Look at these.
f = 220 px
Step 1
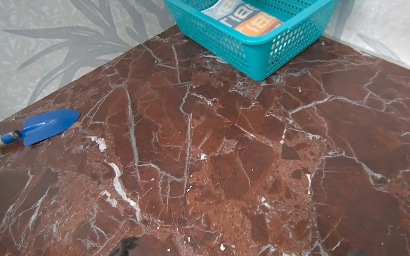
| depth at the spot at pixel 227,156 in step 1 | 0.322 m. |
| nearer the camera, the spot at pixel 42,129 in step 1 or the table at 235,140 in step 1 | The table at 235,140 in step 1. |
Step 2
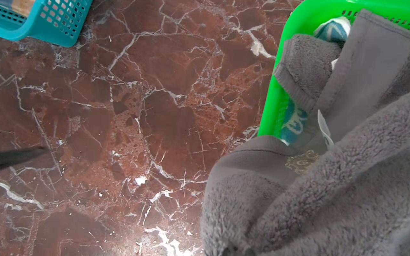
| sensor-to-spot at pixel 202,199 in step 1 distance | 0.291 m. |
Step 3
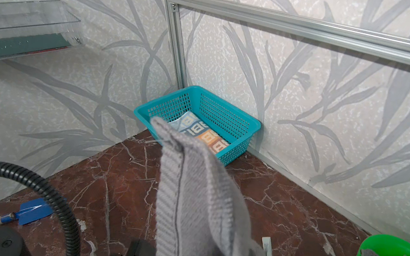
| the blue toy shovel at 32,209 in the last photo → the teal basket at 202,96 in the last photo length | 0.568 m. |
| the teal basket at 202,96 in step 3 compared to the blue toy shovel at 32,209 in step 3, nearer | The blue toy shovel. |
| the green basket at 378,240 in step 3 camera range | 0.360 m. |
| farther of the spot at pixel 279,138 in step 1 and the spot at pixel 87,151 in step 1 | The spot at pixel 87,151 in step 1. |
